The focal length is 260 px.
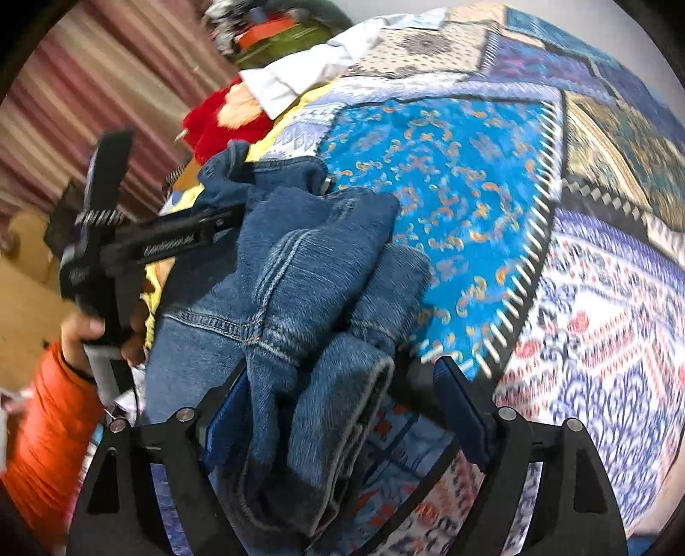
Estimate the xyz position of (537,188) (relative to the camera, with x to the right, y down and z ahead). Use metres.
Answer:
(0.135, -0.071, 0.141)

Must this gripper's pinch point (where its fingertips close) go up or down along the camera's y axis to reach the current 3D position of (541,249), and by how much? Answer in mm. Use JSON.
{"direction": "up", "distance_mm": 61}

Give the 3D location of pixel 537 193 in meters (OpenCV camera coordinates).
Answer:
(0.135, -0.068, 0.141)

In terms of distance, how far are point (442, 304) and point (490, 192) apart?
3.74 inches

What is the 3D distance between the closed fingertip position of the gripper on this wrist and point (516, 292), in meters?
0.105

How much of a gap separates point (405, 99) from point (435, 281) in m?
0.240

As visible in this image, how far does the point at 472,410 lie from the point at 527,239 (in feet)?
0.401

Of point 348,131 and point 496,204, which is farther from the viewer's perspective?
point 348,131

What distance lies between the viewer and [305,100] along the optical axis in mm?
375

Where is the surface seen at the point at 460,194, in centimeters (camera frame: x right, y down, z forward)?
(8.6, -7.1, 17.7)

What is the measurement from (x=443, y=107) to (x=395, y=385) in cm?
26.0

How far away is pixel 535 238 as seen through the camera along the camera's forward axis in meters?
0.137

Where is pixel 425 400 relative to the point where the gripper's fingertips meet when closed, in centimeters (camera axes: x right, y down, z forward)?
(4.2, 2.4, 0.0)

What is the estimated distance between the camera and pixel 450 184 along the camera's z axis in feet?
0.602

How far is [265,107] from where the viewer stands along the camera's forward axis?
1.361ft

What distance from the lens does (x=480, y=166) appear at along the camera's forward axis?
0.171 metres

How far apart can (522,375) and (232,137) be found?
56.0 cm

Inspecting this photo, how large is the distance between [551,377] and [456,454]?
6.5 centimetres

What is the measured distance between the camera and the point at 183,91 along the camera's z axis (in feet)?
3.437

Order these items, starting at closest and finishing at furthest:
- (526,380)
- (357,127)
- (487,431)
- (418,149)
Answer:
(487,431) < (526,380) < (418,149) < (357,127)

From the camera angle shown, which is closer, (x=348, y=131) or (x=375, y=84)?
(x=348, y=131)

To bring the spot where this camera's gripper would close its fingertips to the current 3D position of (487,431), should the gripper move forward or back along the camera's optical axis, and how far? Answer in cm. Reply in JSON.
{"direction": "back", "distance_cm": 6.3}

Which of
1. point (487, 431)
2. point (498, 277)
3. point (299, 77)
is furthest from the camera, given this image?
point (299, 77)

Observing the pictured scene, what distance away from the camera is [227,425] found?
0.254ft

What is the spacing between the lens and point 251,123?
418 millimetres

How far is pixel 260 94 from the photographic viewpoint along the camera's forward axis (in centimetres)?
41.2
